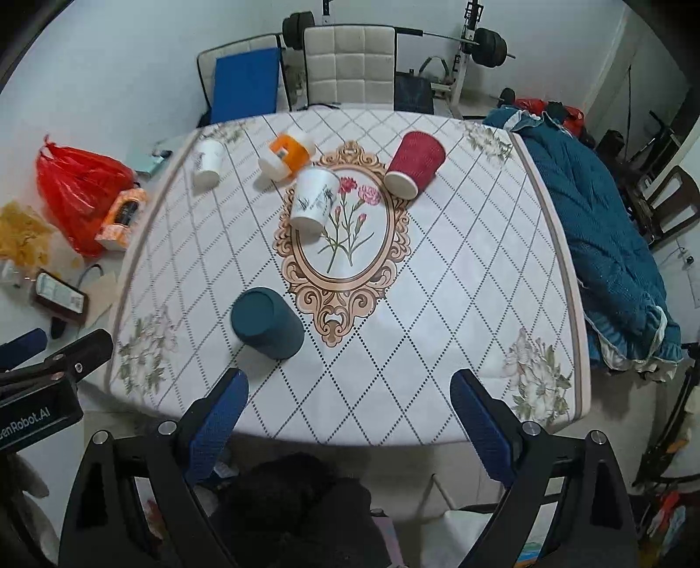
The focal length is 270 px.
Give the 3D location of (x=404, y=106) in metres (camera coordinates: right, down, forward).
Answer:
(0.374, -1.248, 1.416)

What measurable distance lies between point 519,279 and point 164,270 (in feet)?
2.043

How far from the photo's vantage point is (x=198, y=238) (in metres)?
0.427

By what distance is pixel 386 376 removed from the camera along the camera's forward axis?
341 millimetres

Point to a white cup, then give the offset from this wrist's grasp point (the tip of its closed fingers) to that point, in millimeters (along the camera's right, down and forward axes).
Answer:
[315,201], offset (-48, -175, 246)

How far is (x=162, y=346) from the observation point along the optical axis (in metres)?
0.360

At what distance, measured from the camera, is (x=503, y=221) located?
1.393 ft

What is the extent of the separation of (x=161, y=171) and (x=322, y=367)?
63.2 centimetres

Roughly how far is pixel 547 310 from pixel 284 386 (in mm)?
433

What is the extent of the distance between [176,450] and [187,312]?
0.375 meters

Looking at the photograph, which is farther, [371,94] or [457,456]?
[371,94]

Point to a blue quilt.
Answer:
(608, 236)

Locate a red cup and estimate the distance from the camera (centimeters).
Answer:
(416, 164), 38.9 centimeters

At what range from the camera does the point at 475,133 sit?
1.702 feet

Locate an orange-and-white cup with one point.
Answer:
(287, 155)

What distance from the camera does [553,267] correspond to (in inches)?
15.37

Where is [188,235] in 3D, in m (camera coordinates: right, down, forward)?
(-0.296, -0.114, 0.432)

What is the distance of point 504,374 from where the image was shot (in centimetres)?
33.3

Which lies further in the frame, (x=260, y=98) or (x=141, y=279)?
(x=260, y=98)

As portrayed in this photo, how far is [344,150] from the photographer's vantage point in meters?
0.489
